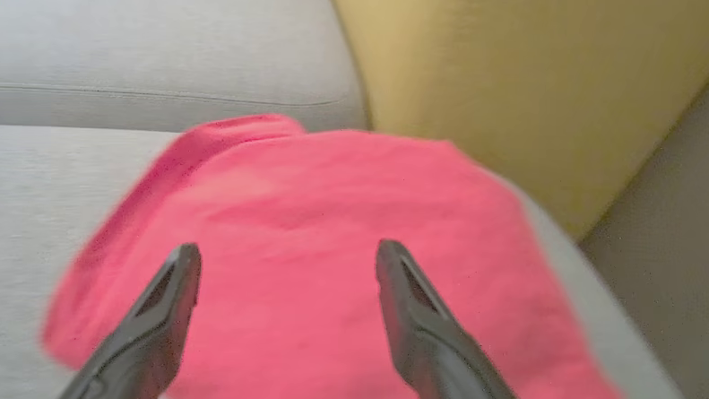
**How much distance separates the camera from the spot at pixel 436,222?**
around 20.2 centimetres

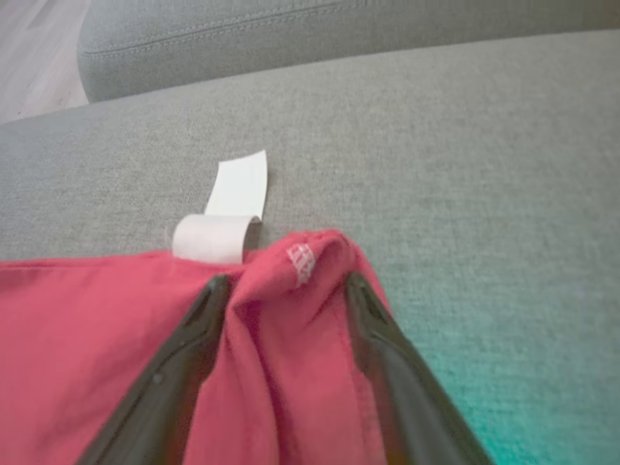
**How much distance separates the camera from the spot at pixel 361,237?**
around 11.6 centimetres

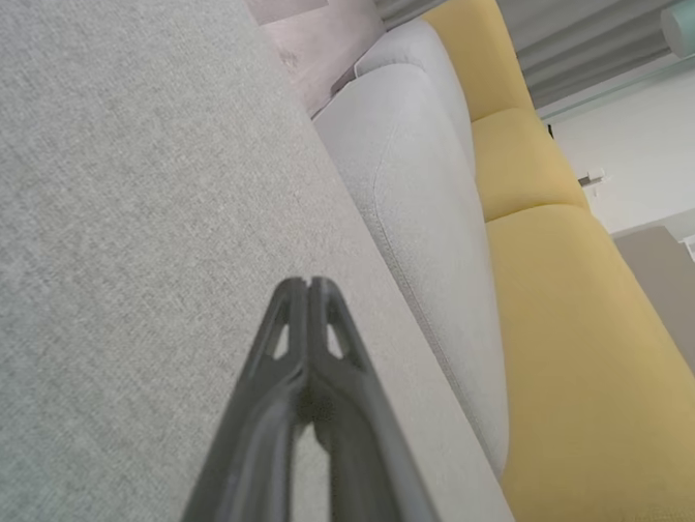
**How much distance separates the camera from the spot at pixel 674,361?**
around 100.8 centimetres

